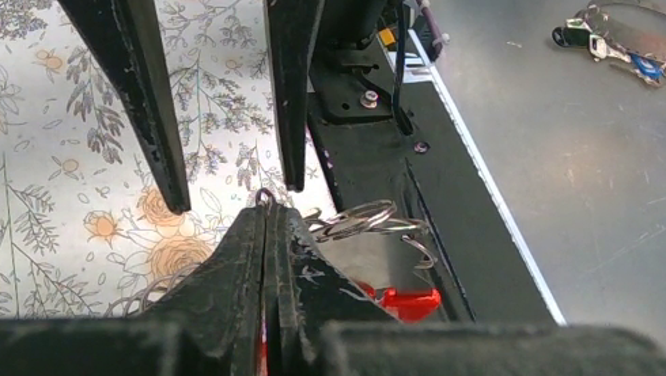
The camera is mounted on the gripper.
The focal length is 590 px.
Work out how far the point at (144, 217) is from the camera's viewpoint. 354 millimeters
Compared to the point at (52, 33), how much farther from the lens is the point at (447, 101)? 86 millimeters
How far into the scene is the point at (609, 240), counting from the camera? 460 millimeters
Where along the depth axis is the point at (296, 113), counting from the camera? 153 millimeters
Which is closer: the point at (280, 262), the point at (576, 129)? The point at (280, 262)
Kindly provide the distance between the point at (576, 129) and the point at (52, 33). 437 millimeters
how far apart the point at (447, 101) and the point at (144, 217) 268 millimeters
